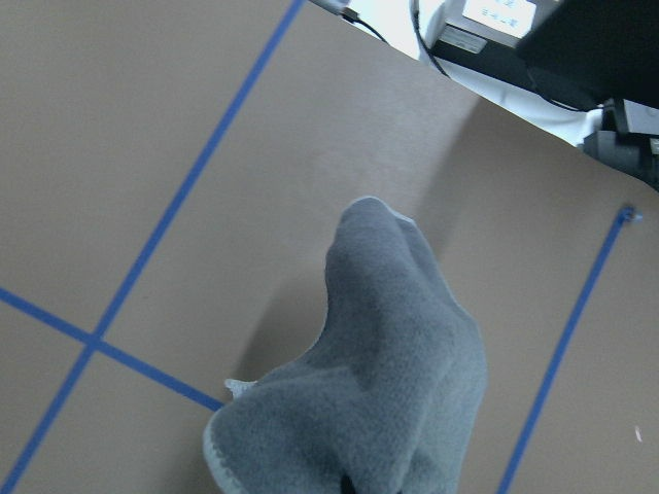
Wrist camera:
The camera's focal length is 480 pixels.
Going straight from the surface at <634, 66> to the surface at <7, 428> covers 0.66 meters.
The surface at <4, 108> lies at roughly 0.45 meters from the camera.
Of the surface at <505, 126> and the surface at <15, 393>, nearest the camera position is the surface at <15, 393>.
